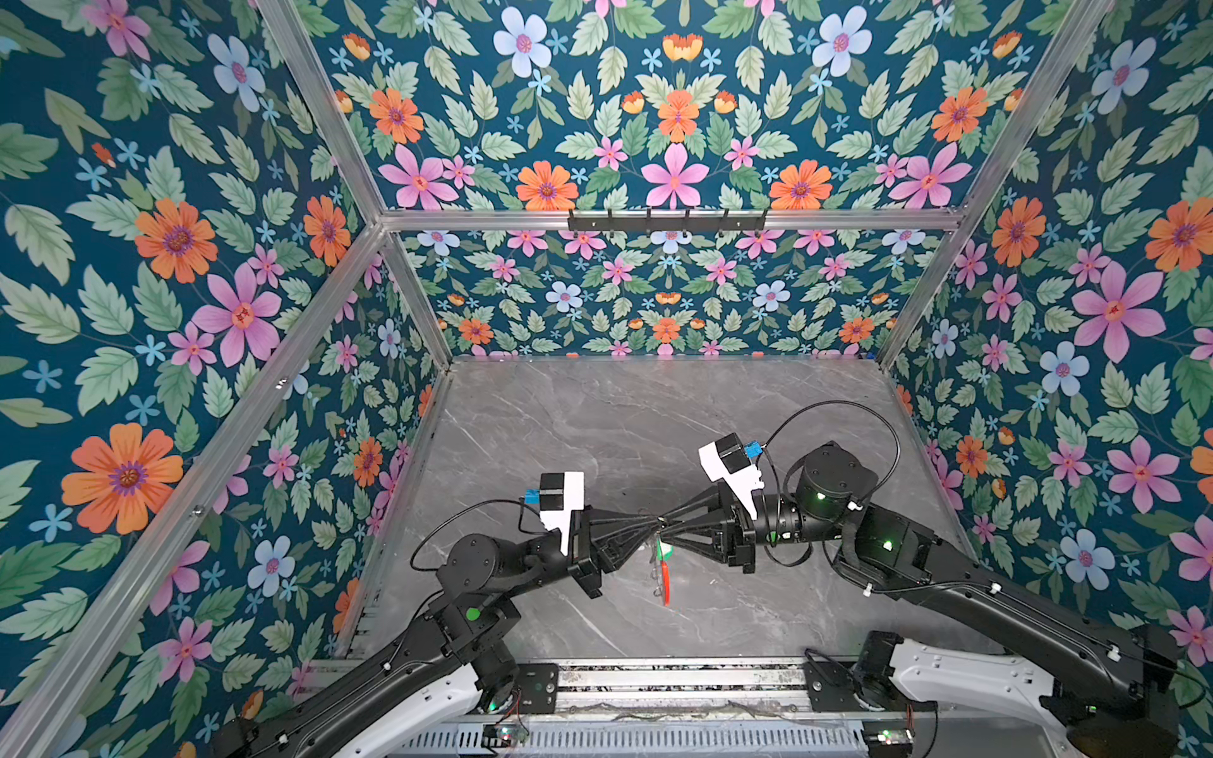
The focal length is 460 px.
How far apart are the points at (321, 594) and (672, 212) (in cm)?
97.5
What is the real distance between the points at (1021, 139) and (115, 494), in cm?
140.2
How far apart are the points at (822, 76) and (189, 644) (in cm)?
122.4
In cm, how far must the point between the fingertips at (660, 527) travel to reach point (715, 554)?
6.9
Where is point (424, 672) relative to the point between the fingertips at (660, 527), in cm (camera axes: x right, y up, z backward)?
-25.1, -13.7, 5.5
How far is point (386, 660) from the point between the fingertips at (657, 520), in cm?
31.8
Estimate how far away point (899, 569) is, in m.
0.463
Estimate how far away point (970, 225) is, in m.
0.947
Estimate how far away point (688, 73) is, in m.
0.757
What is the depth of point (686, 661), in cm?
78.6
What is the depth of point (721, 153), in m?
0.864
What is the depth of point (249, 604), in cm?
67.5
